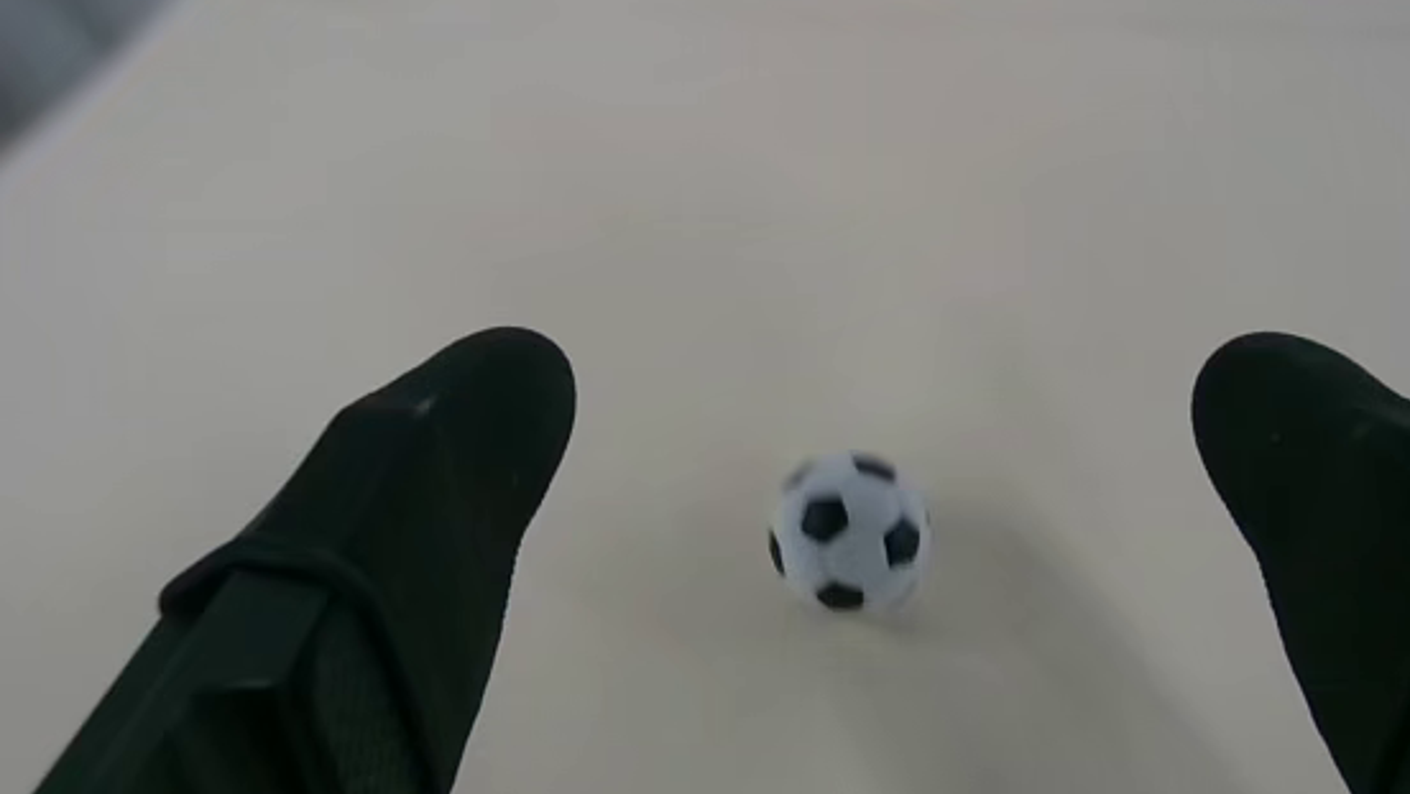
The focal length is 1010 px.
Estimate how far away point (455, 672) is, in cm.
7.6
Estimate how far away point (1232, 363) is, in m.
0.099
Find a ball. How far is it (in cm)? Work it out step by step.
Position in the image: (849, 532)
Edges: (777, 514), (928, 552)
Size in the image = sqrt((928 - 777)^2 + (552 - 514)^2) = 156 px
True size: about 2.3 cm
Distance from the camera = focal length * true size / size in the image = 1010 * 2.3 / 156 = 14.9 cm
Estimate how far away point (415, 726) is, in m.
0.068
